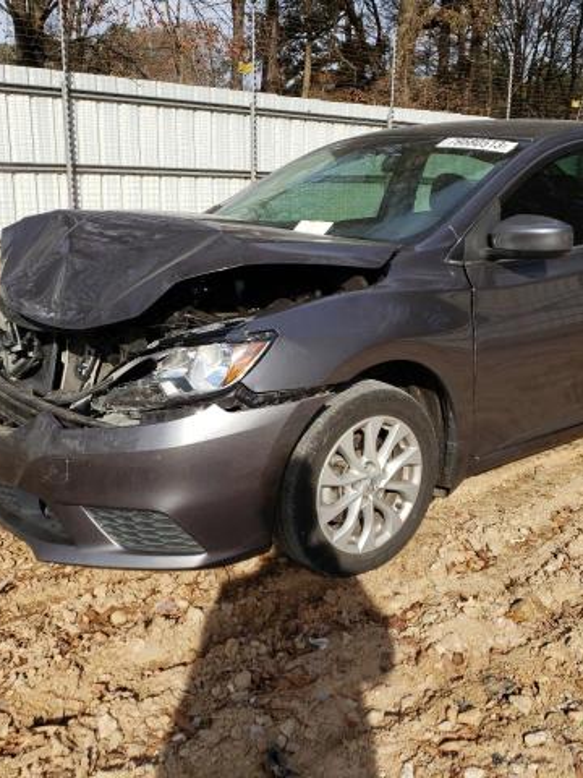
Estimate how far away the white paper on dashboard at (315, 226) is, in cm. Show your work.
Opposite edges: (295, 225), (330, 229)
True size ≈ 15.0 cm
Size in pixels = sqrt((330 - 295)^2 + (229 - 225)^2) = 35 px
Focal length ≈ 810 px
Distance = focal length * true size / size in pixels = 810 * 15.0 / 35 = 347.1 cm
